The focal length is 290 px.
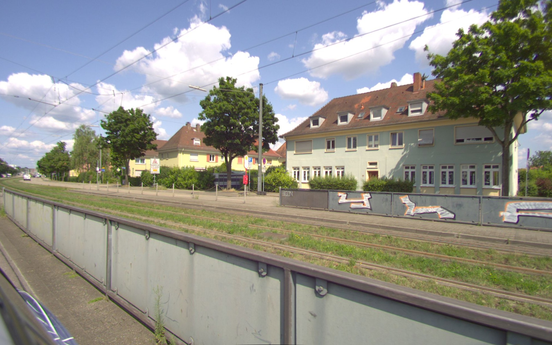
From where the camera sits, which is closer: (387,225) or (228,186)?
(387,225)

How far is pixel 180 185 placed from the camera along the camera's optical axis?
122 feet

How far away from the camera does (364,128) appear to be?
27.0 metres

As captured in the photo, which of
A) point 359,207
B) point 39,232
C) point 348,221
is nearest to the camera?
point 39,232

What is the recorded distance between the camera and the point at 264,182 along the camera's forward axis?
1201 inches

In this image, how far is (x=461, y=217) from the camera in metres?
8.87

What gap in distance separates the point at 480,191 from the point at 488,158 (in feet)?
8.03

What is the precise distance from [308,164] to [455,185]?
548 inches

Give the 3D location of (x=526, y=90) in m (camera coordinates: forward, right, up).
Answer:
(13.56, 12.06, 3.71)

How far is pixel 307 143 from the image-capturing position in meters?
31.9

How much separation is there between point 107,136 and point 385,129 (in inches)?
1666

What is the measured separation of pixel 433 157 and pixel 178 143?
41070 millimetres

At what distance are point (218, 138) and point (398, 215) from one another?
21.4 meters

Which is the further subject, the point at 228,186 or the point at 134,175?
the point at 134,175

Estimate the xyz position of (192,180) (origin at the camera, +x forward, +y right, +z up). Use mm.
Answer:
(36123, -9988, -1118)

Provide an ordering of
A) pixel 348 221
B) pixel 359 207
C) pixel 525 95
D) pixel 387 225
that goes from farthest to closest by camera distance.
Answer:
pixel 525 95 → pixel 359 207 → pixel 348 221 → pixel 387 225

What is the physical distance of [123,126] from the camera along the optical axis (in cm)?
4295

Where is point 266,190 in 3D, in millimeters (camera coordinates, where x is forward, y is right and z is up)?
(30596, -607, -1989)

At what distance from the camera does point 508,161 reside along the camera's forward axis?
57.7 feet

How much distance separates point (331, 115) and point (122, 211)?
82.3ft

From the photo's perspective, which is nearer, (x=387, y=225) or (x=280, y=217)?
(x=387, y=225)

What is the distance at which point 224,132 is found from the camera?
27126 millimetres

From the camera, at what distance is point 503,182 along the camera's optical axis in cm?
2027
